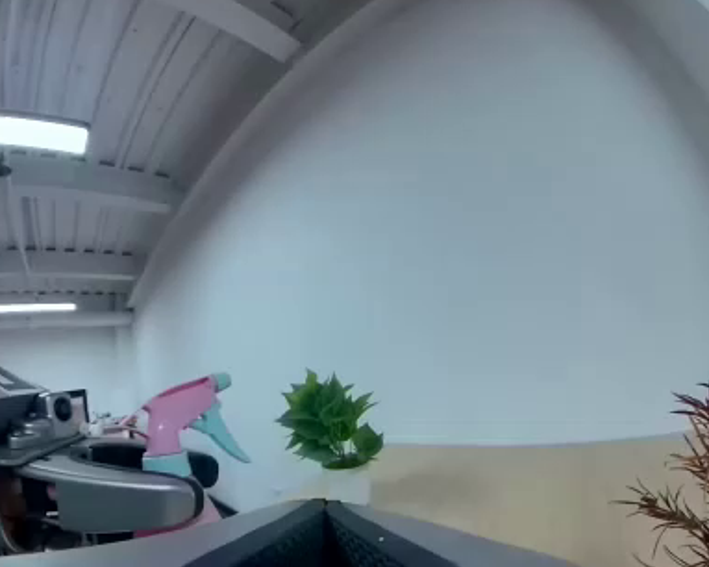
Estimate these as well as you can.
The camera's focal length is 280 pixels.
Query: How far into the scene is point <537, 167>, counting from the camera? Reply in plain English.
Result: In camera coordinates, point <537, 167> has a depth of 81.9 centimeters.
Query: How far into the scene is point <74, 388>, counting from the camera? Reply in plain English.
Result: In camera coordinates, point <74, 388> has a depth of 282.5 centimeters.
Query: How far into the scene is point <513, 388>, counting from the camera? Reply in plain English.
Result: In camera coordinates, point <513, 388> has a depth of 73.6 centimeters.
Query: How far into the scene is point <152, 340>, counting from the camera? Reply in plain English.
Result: In camera coordinates, point <152, 340> has a depth of 266.4 centimeters.
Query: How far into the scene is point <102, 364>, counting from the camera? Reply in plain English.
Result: In camera coordinates, point <102, 364> has a depth of 319.4 centimeters.
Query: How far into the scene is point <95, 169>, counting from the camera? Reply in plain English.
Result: In camera coordinates, point <95, 169> has a depth of 189.4 centimeters.
